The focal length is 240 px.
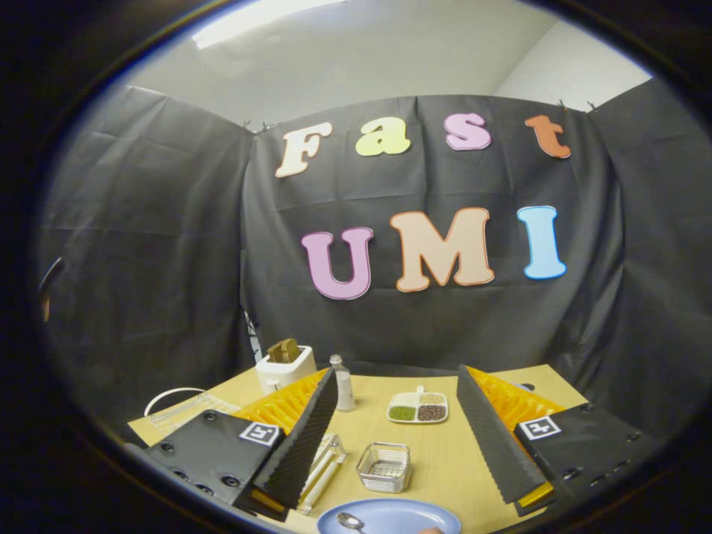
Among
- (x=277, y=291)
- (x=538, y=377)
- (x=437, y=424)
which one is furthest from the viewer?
(x=277, y=291)

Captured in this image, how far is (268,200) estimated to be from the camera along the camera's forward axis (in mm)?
1079

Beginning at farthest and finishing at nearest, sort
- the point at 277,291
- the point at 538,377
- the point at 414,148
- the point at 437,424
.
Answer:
the point at 277,291
the point at 414,148
the point at 538,377
the point at 437,424

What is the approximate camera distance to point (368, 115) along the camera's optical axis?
0.954 metres

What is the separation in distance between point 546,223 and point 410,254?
0.533m

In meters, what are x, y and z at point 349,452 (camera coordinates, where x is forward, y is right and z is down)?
(0.378, -0.040, 0.459)

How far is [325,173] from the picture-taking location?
100.3cm

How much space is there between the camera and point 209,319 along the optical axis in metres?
0.935

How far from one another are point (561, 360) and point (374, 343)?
0.744m

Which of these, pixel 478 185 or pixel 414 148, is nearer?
pixel 478 185

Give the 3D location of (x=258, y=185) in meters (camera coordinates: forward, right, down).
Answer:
(1.096, -0.506, -0.464)

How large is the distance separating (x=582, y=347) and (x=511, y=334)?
0.322 m

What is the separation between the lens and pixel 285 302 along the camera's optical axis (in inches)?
40.85

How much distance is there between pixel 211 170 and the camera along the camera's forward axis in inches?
37.17

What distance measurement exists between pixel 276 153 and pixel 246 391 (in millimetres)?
1239

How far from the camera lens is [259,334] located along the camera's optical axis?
1085 millimetres

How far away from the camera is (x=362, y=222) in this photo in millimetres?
930

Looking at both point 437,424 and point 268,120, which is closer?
point 437,424

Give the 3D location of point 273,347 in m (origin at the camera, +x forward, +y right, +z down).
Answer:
(0.643, -0.249, 0.260)

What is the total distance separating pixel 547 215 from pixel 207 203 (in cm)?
143.2

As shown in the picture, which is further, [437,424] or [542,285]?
[542,285]

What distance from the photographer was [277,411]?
86mm

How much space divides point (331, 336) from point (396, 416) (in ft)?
1.697
